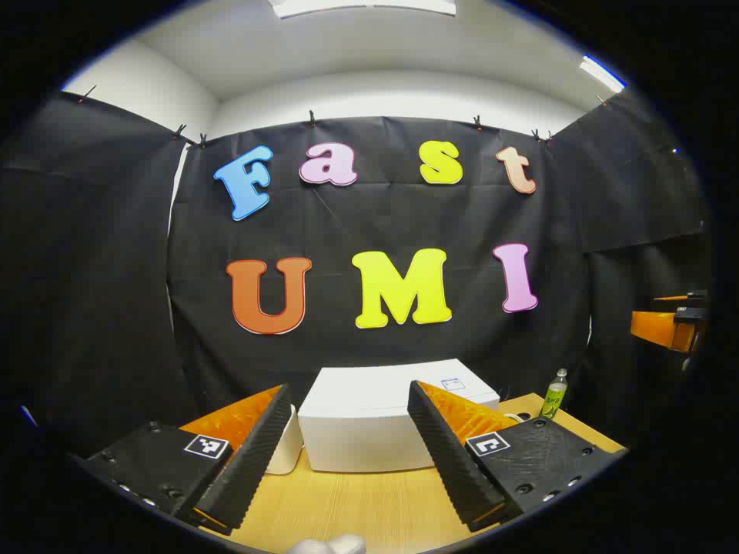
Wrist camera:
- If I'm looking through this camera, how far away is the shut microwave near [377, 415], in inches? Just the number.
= 14.4
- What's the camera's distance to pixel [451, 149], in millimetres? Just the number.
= 867
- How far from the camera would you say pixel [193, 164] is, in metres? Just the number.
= 0.758
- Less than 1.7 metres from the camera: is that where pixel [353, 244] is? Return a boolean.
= true
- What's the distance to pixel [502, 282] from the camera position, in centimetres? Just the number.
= 80.4
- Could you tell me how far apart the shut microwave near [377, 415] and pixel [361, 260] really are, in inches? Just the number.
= 22.0
